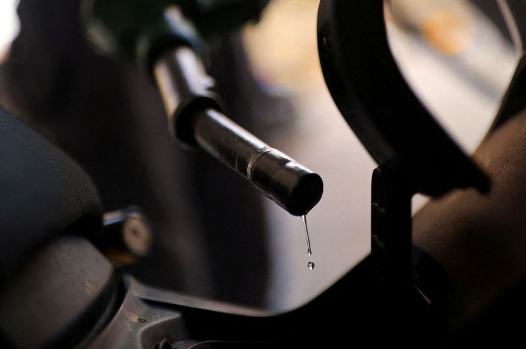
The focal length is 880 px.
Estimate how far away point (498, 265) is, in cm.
39.0
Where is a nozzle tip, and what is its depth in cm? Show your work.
Position in the image: (287, 183)
Endpoints: (256, 163), (318, 202)
Apparent size = √((318 − 256)² + (202 − 163)²) = 73 px
Physical size ≈ 3.5 cm
Distance from the camera = focal length × physical size / apparent size = 880 × 3.5 / 73 = 42.2 cm
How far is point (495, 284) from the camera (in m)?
0.387
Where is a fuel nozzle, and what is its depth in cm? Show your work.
Position in the image: (229, 134)
Endpoints: (155, 66), (310, 209)
Apparent size = √((310 − 155)² + (209 − 66)²) = 211 px
Physical size ≈ 12.3 cm
Distance from the camera = focal length × physical size / apparent size = 880 × 12.3 / 211 = 51.3 cm
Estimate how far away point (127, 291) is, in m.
0.495
